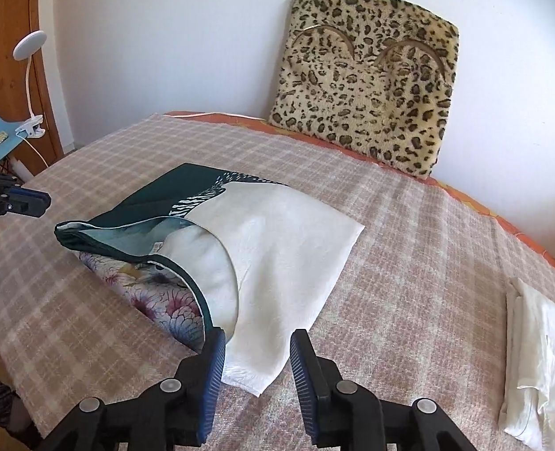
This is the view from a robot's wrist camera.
<question>How far away does point (453, 413) sit from the point where this was shot?
A. 240 mm
B. 55 mm
C. 147 mm
D. 90 mm</question>
<answer>C. 147 mm</answer>
<question>What's the camera's distance to point (308, 307)?
A. 209 mm
B. 450 mm</question>
<answer>A. 209 mm</answer>
<question>Checking: how far is point (188, 413) from my camera right now?
A. 59 mm
B. 34 mm</question>
<answer>A. 59 mm</answer>
